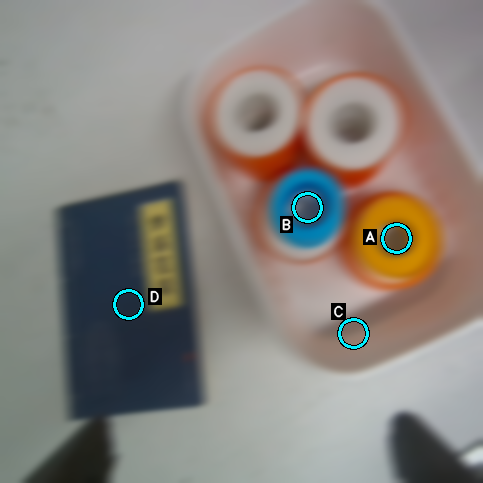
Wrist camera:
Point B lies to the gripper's right.
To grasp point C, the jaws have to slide right.
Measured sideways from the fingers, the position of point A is 0.108 m to the right.
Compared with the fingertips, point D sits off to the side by 0.118 m to the left.
